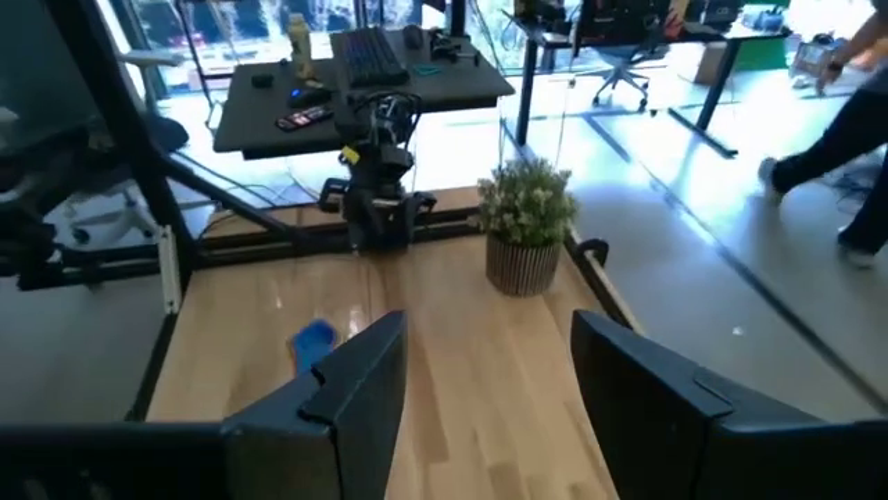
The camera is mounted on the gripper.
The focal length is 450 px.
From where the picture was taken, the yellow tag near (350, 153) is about 72.1 cm away.
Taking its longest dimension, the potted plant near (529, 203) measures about 24.1 cm.
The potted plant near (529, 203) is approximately 13.3 cm in width.
